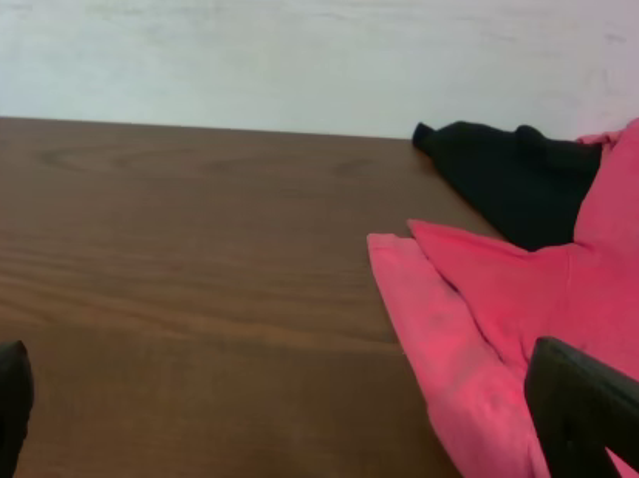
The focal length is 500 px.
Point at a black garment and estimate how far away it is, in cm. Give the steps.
Location: (519, 174)
Edges: (433, 161), (581, 203)
Apparent span = √((581 − 433)² + (203 − 161)²) = 154 px
Physical span ≈ 14.5 cm
Depth = focal length × physical span / apparent span = 500 × 14.5 / 154 = 47.1 cm
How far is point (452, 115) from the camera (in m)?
0.583
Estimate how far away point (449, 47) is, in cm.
54.7
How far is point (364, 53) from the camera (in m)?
0.563
